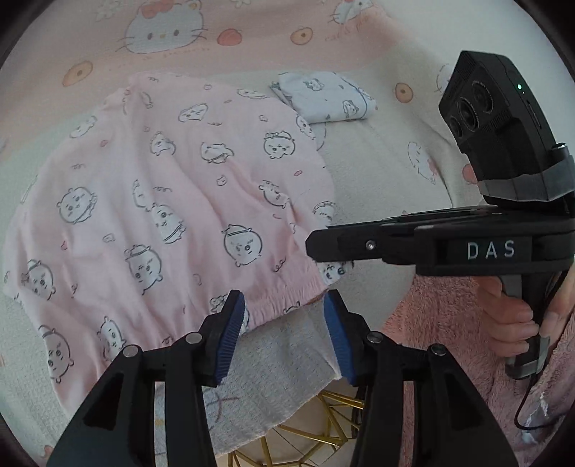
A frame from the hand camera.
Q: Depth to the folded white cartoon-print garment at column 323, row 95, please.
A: 0.319 meters.
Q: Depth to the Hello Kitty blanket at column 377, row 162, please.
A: 0.344 meters.
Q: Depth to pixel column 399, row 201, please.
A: 0.327 meters.
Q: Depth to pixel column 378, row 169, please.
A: 0.339 meters.
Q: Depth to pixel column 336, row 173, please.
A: 0.304 meters.
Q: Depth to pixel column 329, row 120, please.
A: 0.322 meters.
